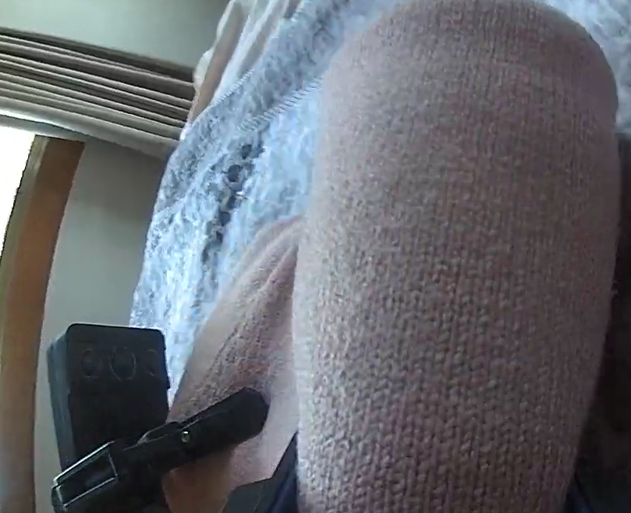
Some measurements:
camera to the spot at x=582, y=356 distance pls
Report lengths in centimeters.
9 cm
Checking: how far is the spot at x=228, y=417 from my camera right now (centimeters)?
19 cm
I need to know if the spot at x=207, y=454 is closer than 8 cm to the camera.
No
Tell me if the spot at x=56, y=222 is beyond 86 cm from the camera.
Yes
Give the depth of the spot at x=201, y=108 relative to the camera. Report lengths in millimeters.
920 mm
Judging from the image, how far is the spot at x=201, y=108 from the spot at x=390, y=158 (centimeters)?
89 cm
